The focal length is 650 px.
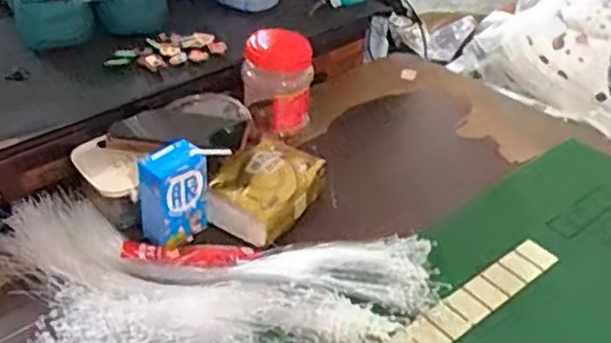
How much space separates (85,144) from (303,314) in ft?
1.096

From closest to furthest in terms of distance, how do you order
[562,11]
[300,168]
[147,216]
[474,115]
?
[147,216] < [300,168] < [474,115] < [562,11]

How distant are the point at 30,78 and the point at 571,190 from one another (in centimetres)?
69.7

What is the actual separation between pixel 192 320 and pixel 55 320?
0.135 metres

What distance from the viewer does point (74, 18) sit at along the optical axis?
86.2cm

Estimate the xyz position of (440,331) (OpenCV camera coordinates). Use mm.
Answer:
(127, 153, 655)

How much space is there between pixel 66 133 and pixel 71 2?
205 millimetres

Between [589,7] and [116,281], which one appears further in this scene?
[589,7]

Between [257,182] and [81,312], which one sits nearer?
[81,312]

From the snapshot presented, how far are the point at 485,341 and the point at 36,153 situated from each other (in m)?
0.516

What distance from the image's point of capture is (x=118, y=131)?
0.773 m

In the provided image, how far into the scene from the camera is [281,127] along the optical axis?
34.38 inches

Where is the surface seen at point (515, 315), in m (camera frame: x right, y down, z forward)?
(0.207, 0.143, 0.692)

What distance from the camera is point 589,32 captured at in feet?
3.662

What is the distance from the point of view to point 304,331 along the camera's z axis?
0.624 m

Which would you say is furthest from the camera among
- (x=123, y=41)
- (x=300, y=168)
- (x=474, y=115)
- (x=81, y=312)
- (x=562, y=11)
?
(x=562, y=11)

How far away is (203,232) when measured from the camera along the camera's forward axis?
74.7cm

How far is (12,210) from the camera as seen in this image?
0.713 meters

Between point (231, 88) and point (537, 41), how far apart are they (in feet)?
1.831

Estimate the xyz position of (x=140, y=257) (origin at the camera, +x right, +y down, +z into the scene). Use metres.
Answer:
(-0.177, 0.092, 0.685)

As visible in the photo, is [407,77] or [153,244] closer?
[153,244]

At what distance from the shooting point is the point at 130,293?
0.638 m

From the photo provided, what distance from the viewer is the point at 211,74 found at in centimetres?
85.5
